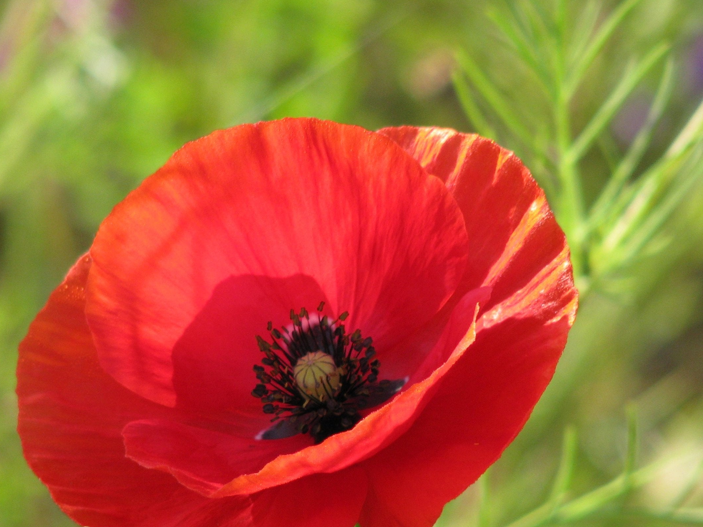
Looking through the camera, the crinkled red petal at (498,346) is about one hundred eighty-four millimetres away.
In reality, the poppy petal at (264,255) is fifty millimetres wide.
In camera coordinates, the poppy petal at (264,255) has a depth of two hundred seven millimetres.
As the crow flies, the poppy petal at (264,255) to the crinkled red petal at (498,346) is thirty-nine millimetres.
